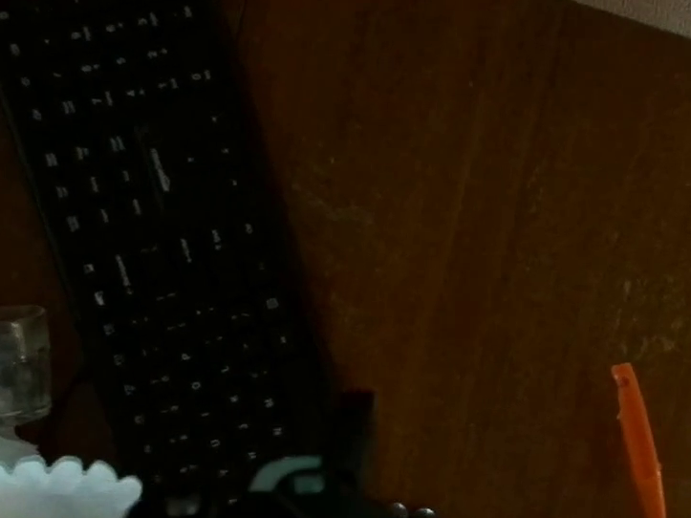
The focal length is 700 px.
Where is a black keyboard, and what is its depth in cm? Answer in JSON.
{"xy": [112, 65], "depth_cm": 41.2}
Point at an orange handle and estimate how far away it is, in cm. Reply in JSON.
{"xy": [635, 419], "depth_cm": 43.7}
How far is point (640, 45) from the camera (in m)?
0.465
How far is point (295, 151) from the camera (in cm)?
44.7
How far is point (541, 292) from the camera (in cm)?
47.1
